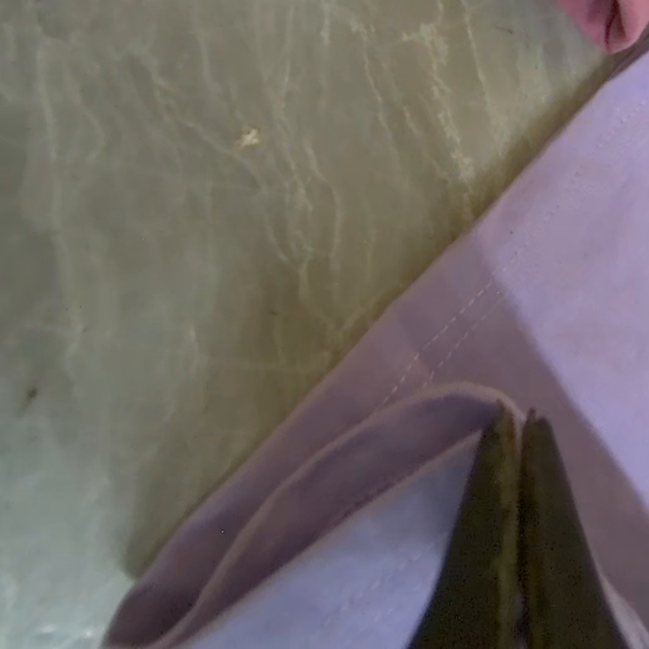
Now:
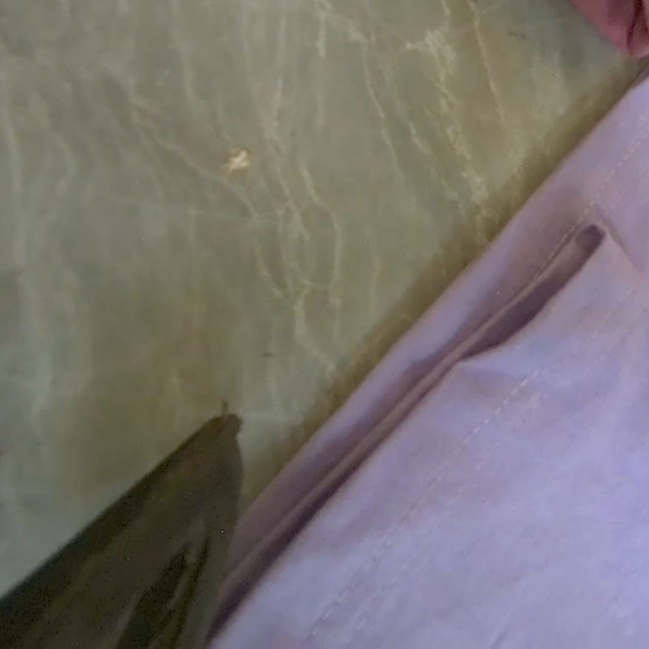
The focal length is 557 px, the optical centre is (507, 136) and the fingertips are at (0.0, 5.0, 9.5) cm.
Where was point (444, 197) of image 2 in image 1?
[434, 175]
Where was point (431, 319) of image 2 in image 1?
[421, 285]
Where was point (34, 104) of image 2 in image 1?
[68, 82]
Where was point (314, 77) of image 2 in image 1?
[318, 63]
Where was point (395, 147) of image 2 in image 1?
[391, 129]
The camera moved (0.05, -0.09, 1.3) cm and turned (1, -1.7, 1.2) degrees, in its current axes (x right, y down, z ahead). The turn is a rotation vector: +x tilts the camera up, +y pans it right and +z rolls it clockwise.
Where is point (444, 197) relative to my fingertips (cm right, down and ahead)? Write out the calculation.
Same point in image 1: (434, 175)
Lens distortion: small, but non-square pixels can throw off triangulation
Depth ~ 12.9 cm
Right of the camera = (x - centre x) * depth / focal length = (444 - 507) * 12.9 / 557 = -1.5 cm
Down from the camera = (y - centre y) * depth / focal length = (197 - 136) * 12.9 / 557 = 1.4 cm
Offset = (right, down, depth) - fingertips = (-1.5, 1.4, 12.9) - (0.0, 5.0, 9.5) = (-1.5, -3.6, 3.4) cm
Is that point where the fingertips would close? no
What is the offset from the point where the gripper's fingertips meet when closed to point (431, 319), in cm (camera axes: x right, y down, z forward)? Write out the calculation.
Same point in image 1: (421, 285)
Lens distortion: small, but non-square pixels can throw off triangulation
Depth ~ 12.2 cm
Right of the camera ~ -1.7 cm
Down from the camera ~ 3.8 cm
Offset = (right, down, depth) - fingertips = (-1.7, 3.8, 12.2) - (0.0, 5.0, 9.5) = (-1.7, -1.2, 2.7) cm
Is that point where the fingertips would close? no
